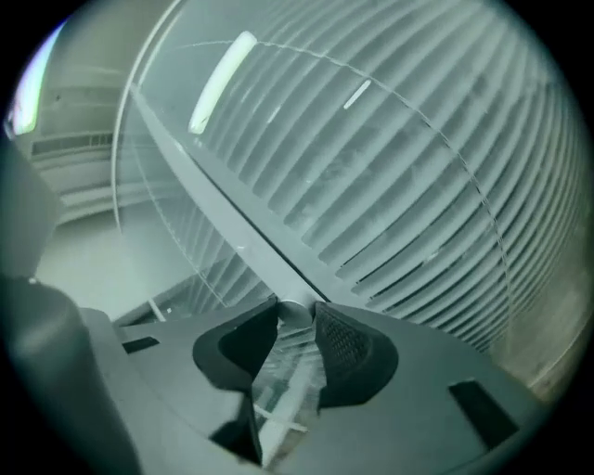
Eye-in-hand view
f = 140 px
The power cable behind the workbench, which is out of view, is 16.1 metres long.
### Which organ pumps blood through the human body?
The heart pumps blood through the human body.

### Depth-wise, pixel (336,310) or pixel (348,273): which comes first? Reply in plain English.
Pixel (336,310), it seems.

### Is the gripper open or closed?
Partly open

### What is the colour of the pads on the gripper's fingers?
Black or very dark grey

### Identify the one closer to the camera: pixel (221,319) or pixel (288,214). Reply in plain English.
Pixel (221,319).

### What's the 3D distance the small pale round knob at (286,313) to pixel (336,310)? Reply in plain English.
About 4.4 centimetres apart.

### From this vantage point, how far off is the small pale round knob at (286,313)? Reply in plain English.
About 10.6 centimetres from the camera.

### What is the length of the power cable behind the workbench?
The power cable is 16.1 metres long.

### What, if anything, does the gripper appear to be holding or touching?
A large, transparent, rounded object

